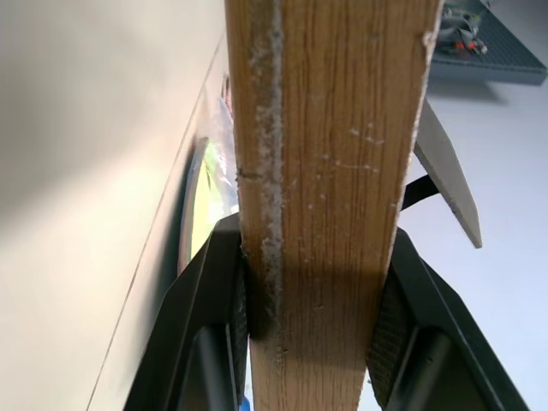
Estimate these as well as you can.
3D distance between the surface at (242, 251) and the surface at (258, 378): 3.9 cm
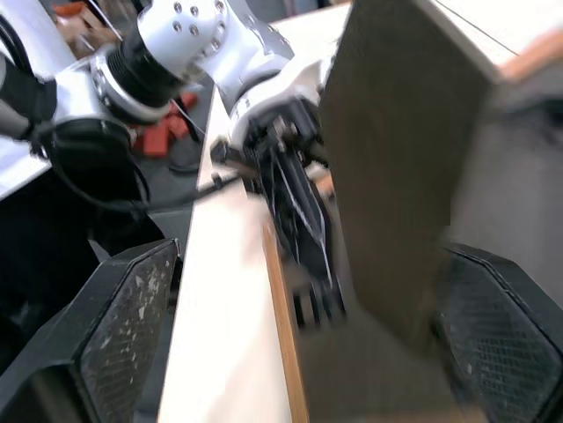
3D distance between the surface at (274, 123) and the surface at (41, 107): 18.1 cm
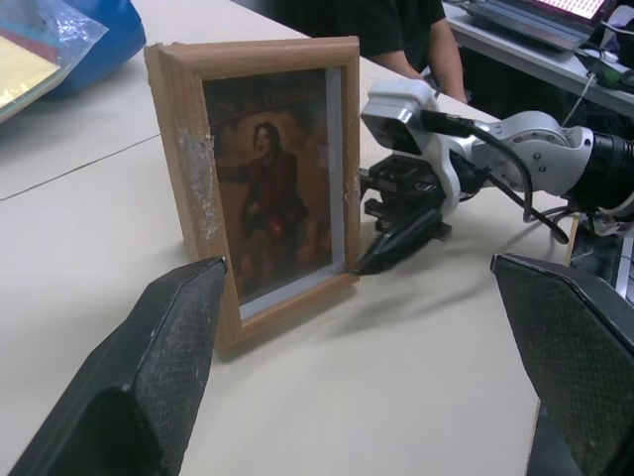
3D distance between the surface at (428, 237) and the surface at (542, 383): 19.9 cm
